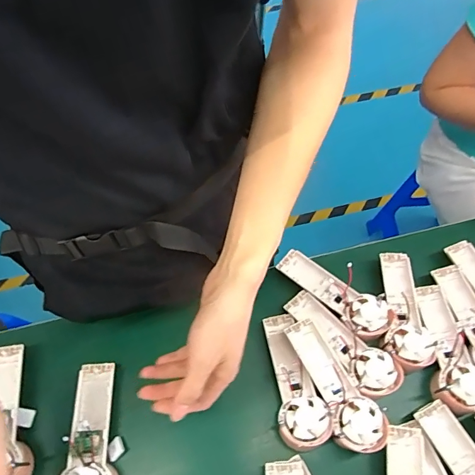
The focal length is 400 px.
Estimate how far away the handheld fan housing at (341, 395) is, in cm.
50.0
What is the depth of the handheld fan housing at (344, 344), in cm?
53.1
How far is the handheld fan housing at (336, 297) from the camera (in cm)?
55.9
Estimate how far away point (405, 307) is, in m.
0.54
